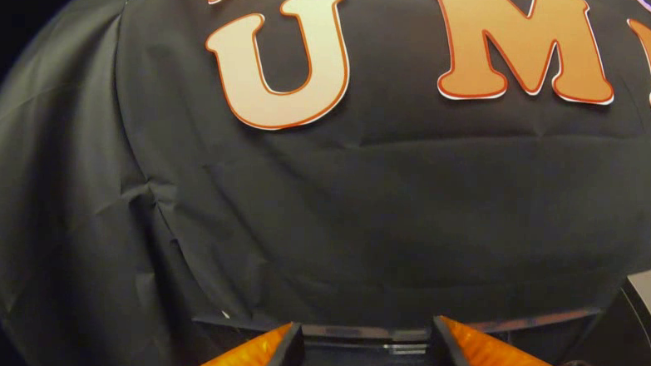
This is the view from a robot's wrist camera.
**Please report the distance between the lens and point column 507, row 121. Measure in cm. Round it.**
38cm

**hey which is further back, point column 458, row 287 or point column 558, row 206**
point column 458, row 287

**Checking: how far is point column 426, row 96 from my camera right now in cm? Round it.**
41cm

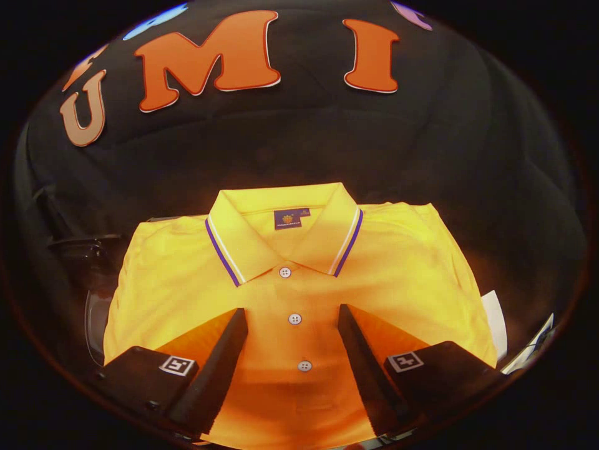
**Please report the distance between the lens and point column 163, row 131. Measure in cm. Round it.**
41cm

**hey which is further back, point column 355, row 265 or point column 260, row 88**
point column 260, row 88

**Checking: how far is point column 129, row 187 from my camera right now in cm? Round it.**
52cm

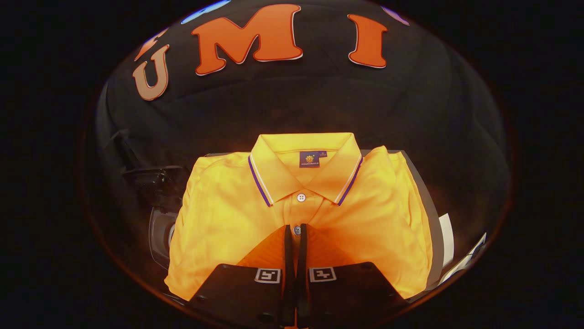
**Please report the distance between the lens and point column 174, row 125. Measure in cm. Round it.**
51cm

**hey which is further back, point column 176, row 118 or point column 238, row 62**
point column 176, row 118

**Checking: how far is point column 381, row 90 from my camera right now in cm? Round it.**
47cm

